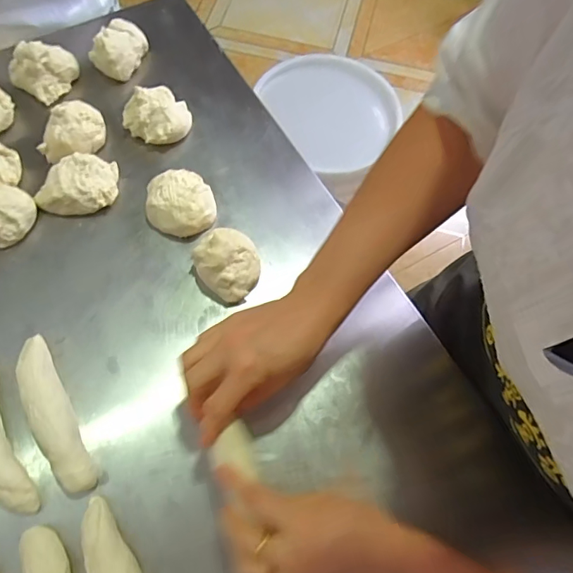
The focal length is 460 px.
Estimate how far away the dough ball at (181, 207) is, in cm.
53.6
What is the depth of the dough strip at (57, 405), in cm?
44.5
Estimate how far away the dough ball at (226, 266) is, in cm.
50.5
